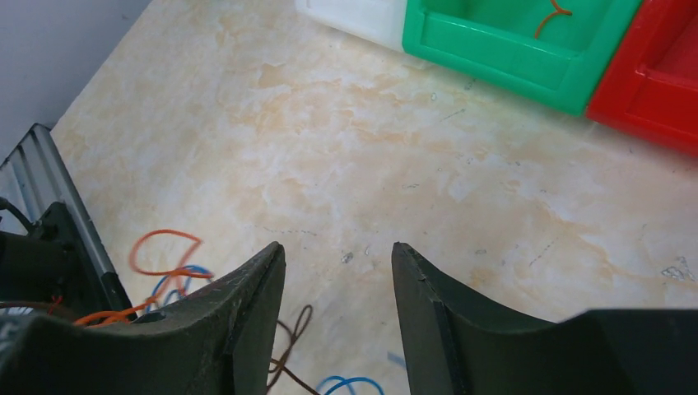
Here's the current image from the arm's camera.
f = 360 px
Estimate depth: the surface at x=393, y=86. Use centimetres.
27.2 centimetres
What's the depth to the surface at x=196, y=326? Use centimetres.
6.4 centimetres
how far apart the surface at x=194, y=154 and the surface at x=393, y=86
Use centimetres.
20.8 centimetres
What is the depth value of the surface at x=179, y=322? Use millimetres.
67 millimetres
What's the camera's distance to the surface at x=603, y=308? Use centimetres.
17.8 centimetres
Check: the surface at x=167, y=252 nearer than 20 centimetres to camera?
No
